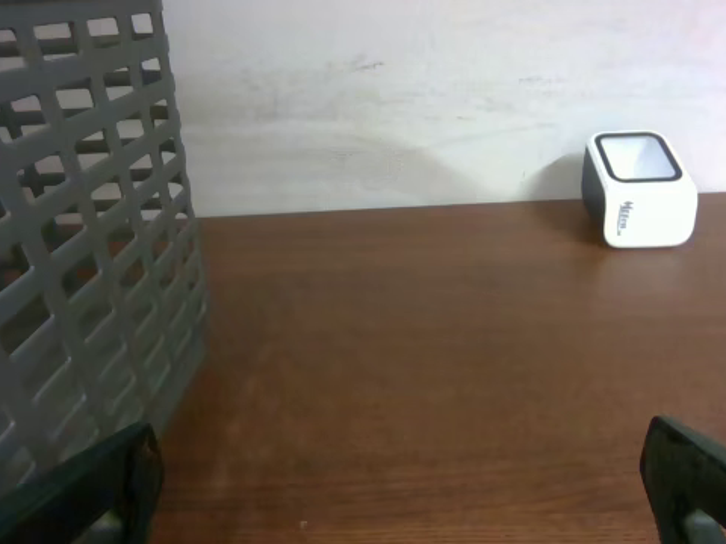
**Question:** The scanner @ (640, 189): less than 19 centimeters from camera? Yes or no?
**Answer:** No

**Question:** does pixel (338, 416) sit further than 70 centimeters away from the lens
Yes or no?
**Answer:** No

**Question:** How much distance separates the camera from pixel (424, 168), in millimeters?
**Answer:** Its depth is about 602 millimeters.

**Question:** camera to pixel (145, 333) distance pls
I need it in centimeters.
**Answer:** I'd say 29.3 centimeters.

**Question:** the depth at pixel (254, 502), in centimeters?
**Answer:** Approximately 28.1 centimeters.

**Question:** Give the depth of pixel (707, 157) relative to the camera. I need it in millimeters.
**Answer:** Maybe 564 millimeters.

